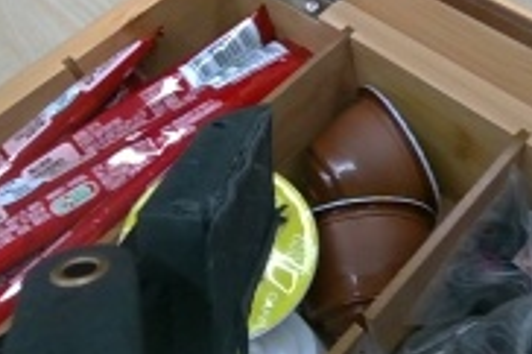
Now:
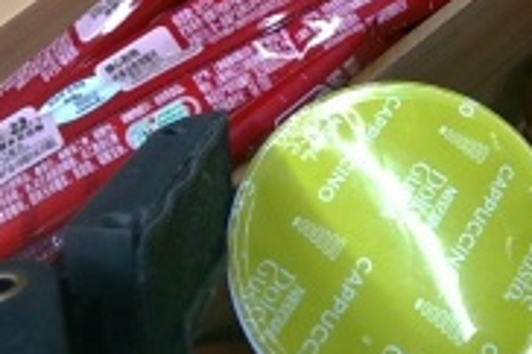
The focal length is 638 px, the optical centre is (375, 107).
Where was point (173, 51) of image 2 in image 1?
[75, 156]
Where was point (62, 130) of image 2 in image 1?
[6, 208]
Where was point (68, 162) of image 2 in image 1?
[13, 226]
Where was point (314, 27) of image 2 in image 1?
[167, 135]
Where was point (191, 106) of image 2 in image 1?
[92, 187]
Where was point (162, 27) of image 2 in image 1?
[66, 143]
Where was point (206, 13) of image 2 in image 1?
[96, 132]
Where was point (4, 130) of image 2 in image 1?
out of view
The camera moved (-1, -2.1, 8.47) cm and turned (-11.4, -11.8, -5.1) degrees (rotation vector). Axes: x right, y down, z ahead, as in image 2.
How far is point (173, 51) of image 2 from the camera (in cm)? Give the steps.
In image 1: (75, 156)
Lens distortion: small
Without the rotation = (75, 156) rotated by (11.4, 11.8, 5.1) degrees = (224, 10)
Disparity in x = 224 - 173 = 51 px
Pixels from centre = 224 - 375 = -151 px
Depth = (focal length × move right - pixels from centre × move ahead) / disparity = (638 × (-1) - (-151) × 8.47) / 51 = (-638 - (-1278.97)) / 51 = 640.97 / 51 = 12.6 cm
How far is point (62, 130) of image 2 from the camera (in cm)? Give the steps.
In image 1: (6, 208)
Lens distortion: small
Without the rotation = (6, 208) rotated by (11.4, 11.8, 5.1) degrees = (165, 52)
Disparity in x = 165 - 62 = 103 px
Pixels from centre = 165 - 375 = -210 px
Depth = (focal length × move right - pixels from centre × move ahead) / disparity = (638 × (-1) - (-210) × 8.47) / 103 = (-638 - (-1778.7)) / 103 = 1140.7 / 103 = 11.1 cm
